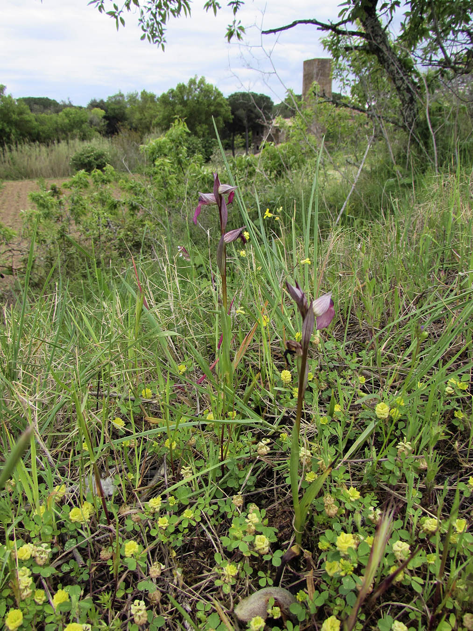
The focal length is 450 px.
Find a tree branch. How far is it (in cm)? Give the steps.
Location: (320, 28)
Edge pixels: (262, 31), (366, 34)
Span in the image = sqrt((366 - 262)^2 + (34 - 31)^2) = 104 px
Real span ≈ 92.8 cm
Distance = focal length * real span / span in the image = 450 * 92.8 / 104 = 401.5 cm
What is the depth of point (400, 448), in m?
1.360
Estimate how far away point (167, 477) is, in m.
1.473
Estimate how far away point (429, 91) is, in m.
4.093
